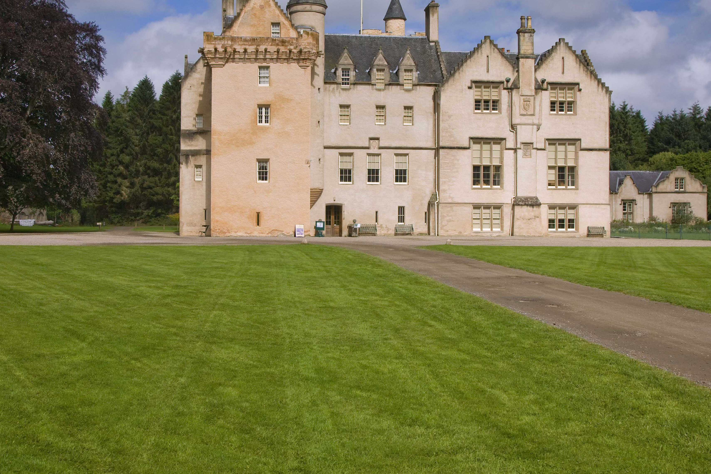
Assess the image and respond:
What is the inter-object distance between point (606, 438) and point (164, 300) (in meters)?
9.85

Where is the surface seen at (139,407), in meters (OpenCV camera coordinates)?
(-2.32, 1.82, 7.85)

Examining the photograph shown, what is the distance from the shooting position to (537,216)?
5310cm

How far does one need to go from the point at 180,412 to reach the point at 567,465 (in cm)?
390

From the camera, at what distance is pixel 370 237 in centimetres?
4793

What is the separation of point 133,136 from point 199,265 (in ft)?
197

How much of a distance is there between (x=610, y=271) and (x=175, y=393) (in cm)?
1828

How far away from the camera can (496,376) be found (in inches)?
371

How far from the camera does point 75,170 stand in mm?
45678

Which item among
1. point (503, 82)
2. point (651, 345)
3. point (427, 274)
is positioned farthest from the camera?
point (503, 82)

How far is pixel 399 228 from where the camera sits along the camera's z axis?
51.7 metres

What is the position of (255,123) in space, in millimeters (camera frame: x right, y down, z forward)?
(-6344, -7208, 45798)

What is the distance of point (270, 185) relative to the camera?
45.8m

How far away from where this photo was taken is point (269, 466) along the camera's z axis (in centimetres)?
653

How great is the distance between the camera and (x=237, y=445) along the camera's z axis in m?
6.95

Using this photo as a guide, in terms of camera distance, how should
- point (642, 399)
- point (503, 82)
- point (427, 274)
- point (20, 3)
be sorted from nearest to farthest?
point (642, 399)
point (427, 274)
point (20, 3)
point (503, 82)

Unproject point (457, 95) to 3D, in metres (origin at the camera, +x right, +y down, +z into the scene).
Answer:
(7.36, -10.21, 52.05)

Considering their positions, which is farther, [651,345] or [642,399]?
[651,345]

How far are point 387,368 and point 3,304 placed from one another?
822 cm

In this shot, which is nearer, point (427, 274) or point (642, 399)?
point (642, 399)

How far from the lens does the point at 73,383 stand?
28.4 ft

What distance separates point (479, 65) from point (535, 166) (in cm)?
845

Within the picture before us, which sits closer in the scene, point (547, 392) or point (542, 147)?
point (547, 392)
